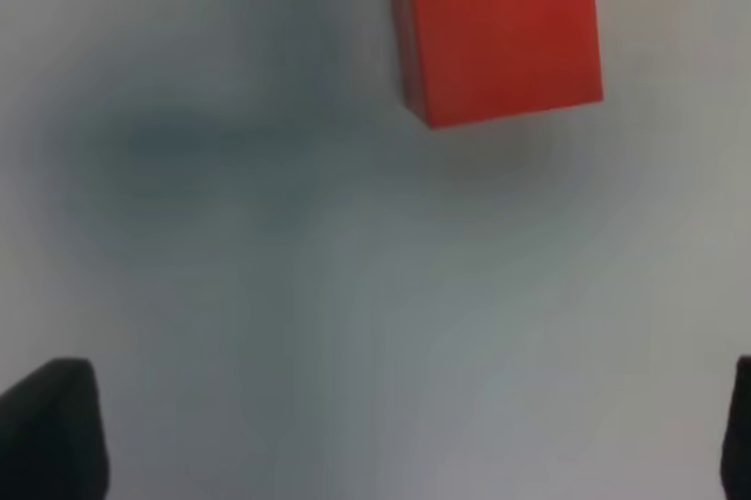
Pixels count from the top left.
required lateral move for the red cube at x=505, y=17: Right
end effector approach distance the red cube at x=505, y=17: 75 mm
